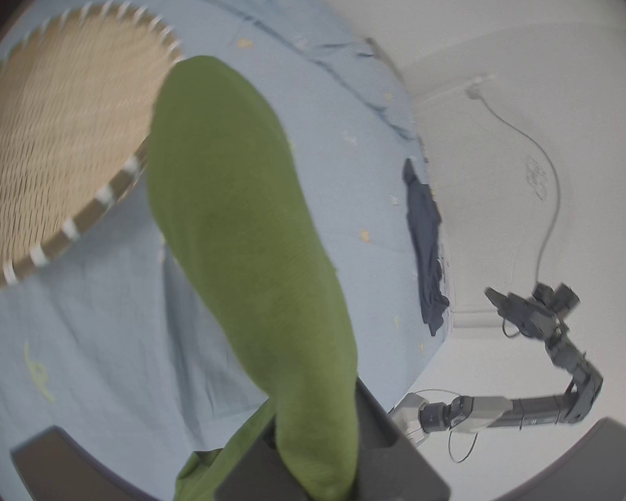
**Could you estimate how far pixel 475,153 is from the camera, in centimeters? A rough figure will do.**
79 cm.

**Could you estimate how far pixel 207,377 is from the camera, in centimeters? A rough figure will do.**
17 cm.

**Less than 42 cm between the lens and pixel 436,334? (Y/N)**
N.

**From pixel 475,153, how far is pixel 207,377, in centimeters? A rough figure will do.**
131 cm.

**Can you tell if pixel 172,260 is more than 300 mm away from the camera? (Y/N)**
N.

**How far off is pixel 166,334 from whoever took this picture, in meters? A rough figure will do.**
0.15 m.

